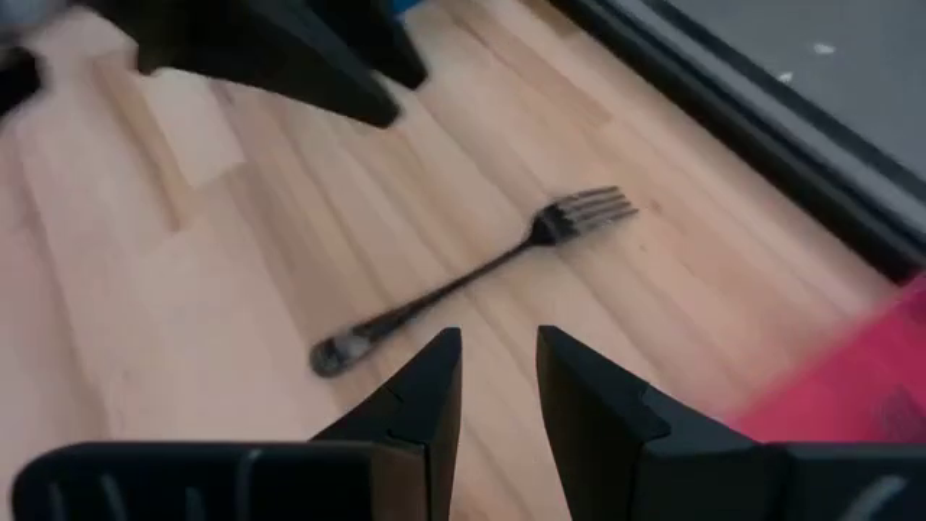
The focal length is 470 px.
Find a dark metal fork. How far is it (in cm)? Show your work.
Position in the image: (580, 212)
Edge pixels: (309, 362), (620, 192)
Apparent size = √((620 − 309)² + (362 − 192)²) = 354 px
Physical size ≈ 20.3 cm
Distance from the camera = focal length × physical size ÷ apparent size = 470 × 20.3 ÷ 354 = 27.0 cm
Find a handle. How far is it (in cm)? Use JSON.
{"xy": [349, 346], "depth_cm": 25.3}
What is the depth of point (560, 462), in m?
0.090
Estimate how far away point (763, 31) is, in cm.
145.6
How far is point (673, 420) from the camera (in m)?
0.064
